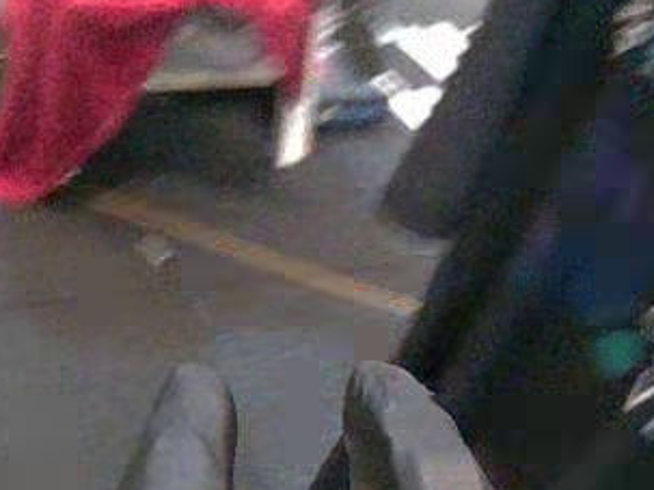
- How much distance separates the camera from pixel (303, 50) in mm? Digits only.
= 1314
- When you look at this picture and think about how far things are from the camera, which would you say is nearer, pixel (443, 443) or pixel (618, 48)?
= pixel (443, 443)
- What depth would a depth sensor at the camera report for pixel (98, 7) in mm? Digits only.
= 1179
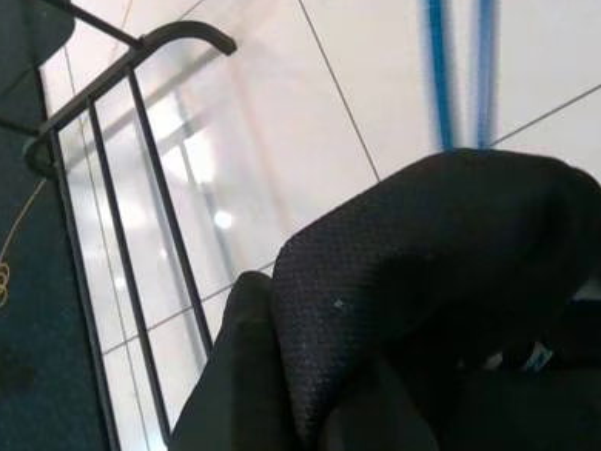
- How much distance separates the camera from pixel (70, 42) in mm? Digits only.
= 1324
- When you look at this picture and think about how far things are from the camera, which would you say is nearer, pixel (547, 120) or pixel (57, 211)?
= pixel (547, 120)
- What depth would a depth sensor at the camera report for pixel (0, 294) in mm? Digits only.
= 1254
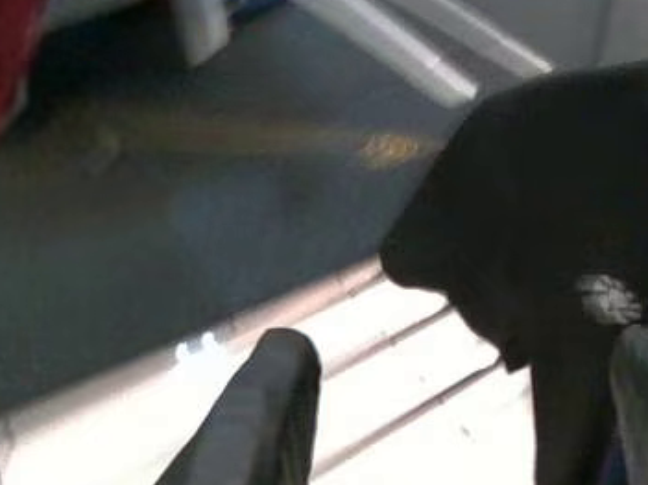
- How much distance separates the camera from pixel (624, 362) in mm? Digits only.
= 97
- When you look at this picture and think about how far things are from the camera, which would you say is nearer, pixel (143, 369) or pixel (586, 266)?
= pixel (586, 266)
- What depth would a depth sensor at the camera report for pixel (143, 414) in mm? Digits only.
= 1034
